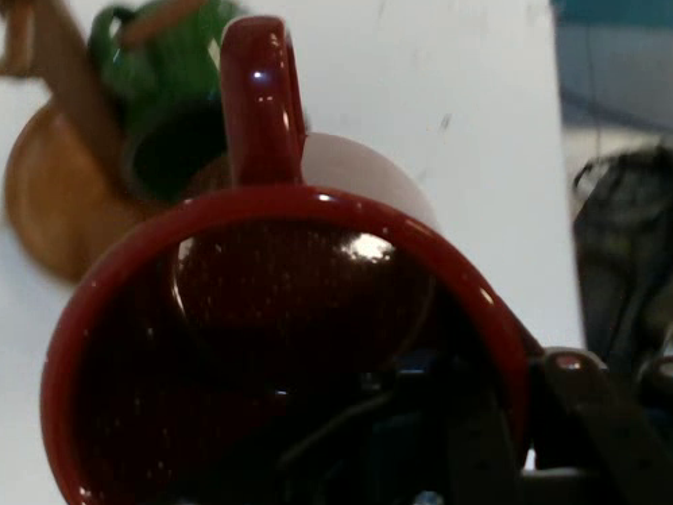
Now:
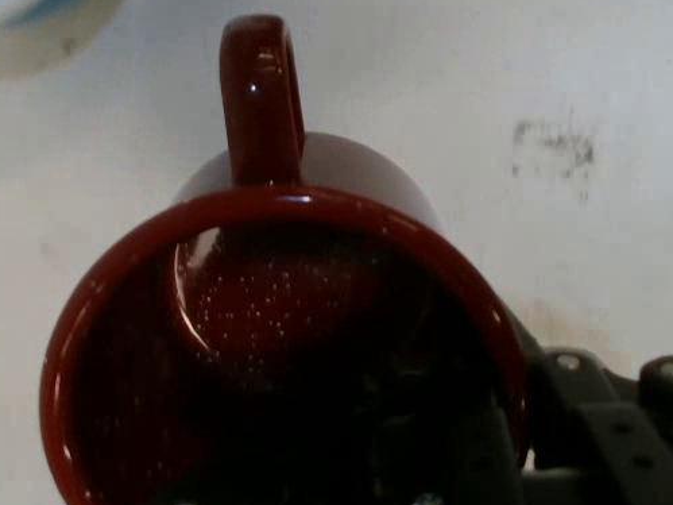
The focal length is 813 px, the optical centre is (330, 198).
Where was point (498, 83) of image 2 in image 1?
out of view
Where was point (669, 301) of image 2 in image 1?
out of view
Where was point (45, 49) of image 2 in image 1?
out of view
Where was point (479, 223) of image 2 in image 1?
out of view
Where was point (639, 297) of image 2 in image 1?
out of view
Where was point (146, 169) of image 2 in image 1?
out of view
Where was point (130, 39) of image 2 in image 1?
out of view
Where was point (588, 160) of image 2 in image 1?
out of view
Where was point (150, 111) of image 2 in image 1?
out of view
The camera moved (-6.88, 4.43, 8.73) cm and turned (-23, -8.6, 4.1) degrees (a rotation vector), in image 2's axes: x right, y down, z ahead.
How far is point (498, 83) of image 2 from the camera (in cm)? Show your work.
Match in image 1: out of view, so can't triangulate
Depth ≈ 35.2 cm
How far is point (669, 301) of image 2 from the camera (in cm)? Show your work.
Match in image 1: out of view, so can't triangulate
Depth ≈ 33.9 cm
